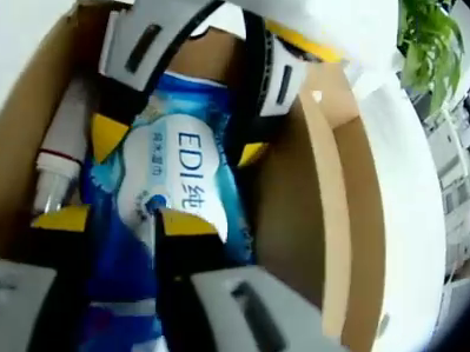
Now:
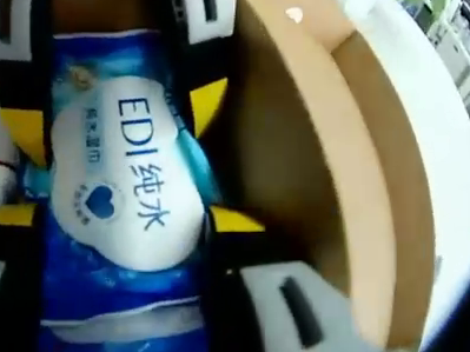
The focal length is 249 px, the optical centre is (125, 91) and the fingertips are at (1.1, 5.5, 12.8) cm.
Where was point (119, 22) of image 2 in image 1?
[198, 71]
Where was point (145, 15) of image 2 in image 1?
[225, 76]
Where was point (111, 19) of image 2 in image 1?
[193, 67]
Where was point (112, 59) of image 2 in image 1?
[182, 98]
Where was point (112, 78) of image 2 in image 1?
[176, 113]
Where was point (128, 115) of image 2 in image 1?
[185, 146]
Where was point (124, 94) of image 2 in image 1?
[184, 128]
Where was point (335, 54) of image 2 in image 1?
[335, 132]
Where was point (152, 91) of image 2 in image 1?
[204, 131]
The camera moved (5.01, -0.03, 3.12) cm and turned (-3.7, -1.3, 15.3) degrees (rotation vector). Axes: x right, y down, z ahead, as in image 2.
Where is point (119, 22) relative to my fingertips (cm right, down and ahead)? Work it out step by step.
Match in image 1: (198, 71)
Lens distortion: small
With the camera's turn undone = (198, 71) rotated by (3.7, 1.3, -15.3) degrees = (195, 35)
Shift in x = 195 − 119 = 76 px
Pixels from centre = 195 − 125 = 70 px
Depth = (focal length × move right − pixels from centre × move ahead) ÷ shift = (249 × 5.01 − 70 × 3.12) ÷ 76 = (1247.49 − 218.4) ÷ 76 = 1029.09 ÷ 76 = 13.5 cm
Right of the camera = (x − centre x) × depth ÷ focal length = (119 − 125) × 13.5 ÷ 249 = -0.3 cm
Down from the camera = (y − centre y) × depth ÷ focal length = (22 − 91) × 13.5 ÷ 249 = -3.7 cm
From the fingertips = (right, down, depth) − fingertips = (-0.3, -3.7, 13.5) − (1.1, 5.5, 12.8) = (-1.4, -9.2, 0.7) cm
If I closed now, would that point be between the fingertips? no
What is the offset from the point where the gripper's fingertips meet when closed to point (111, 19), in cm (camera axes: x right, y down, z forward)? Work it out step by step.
Match in image 1: (193, 67)
Lens distortion: small
With the camera's turn undone = (193, 67) rotated by (3.7, 1.3, -15.3) degrees = (189, 32)
Shift in x = 189 − 111 = 78 px
Pixels from centre = 189 − 125 = 64 px
Depth = (focal length × move right − pixels from centre × move ahead) ÷ shift = (249 × 5.01 − 64 × 3.12) ÷ 78 = (1247.49 − 199.68) ÷ 78 = 1047.81 ÷ 78 = 13.4 cm
Right of the camera ≈ -0.8 cm
Down from the camera ≈ -4.1 cm
From the fingertips = (right, down, depth) − fingertips = (-0.8, -4.1, 13.4) − (1.1, 5.5, 12.8) = (-1.9, -9.6, 0.6) cm
If I closed now, would that point be between the fingertips? no
